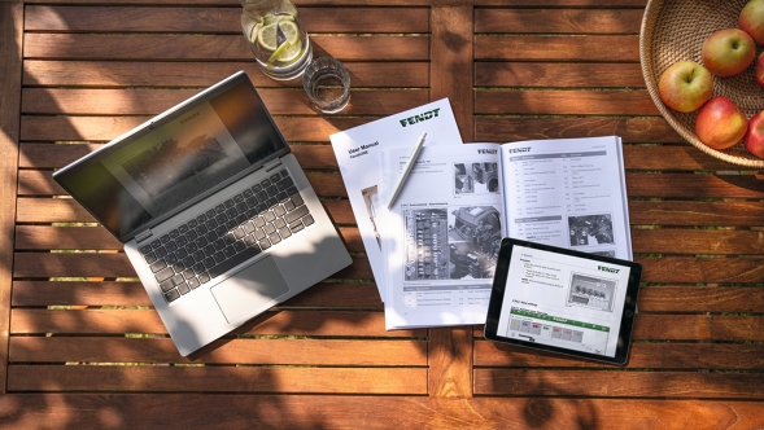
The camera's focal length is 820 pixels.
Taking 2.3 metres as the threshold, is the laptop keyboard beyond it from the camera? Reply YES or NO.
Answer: NO.
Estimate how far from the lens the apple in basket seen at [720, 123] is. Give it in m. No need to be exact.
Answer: 1.3 metres.
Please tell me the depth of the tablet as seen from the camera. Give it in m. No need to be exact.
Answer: 1.3 metres.
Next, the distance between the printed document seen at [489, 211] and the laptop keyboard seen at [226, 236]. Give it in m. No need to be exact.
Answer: 0.4 metres.
